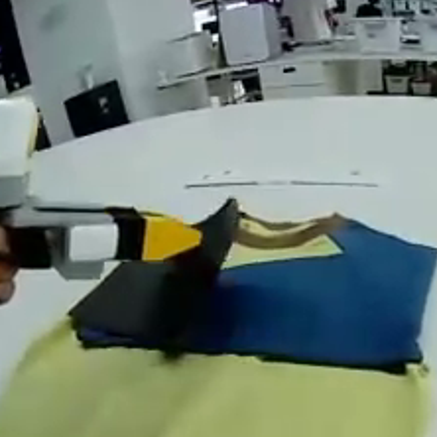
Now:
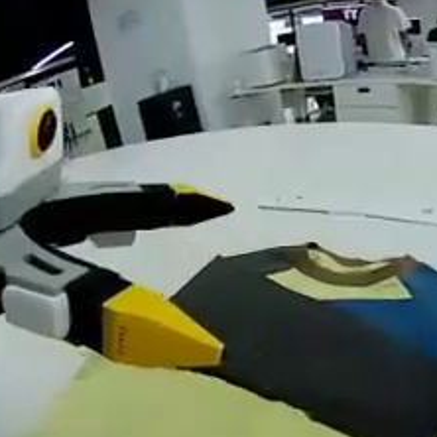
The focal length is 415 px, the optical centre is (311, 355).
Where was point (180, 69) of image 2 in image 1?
[105, 65]
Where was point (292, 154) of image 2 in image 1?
[219, 134]
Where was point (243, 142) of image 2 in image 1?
[169, 128]
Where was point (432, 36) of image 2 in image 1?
[357, 13]
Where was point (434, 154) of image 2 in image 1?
[360, 121]
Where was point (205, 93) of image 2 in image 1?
[131, 86]
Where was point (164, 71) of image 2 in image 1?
[90, 67]
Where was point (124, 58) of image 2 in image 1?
[50, 58]
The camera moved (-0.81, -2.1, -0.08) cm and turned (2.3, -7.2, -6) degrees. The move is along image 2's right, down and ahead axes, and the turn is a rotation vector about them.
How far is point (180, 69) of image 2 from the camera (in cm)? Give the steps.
Match in image 1: (105, 65)
Lens distortion: too large to triangulate
Depth by eye ≈ 225.2 cm
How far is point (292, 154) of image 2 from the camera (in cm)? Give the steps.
Match in image 1: (219, 134)
Lens distortion: too large to triangulate
Depth by eye ≈ 82.8 cm
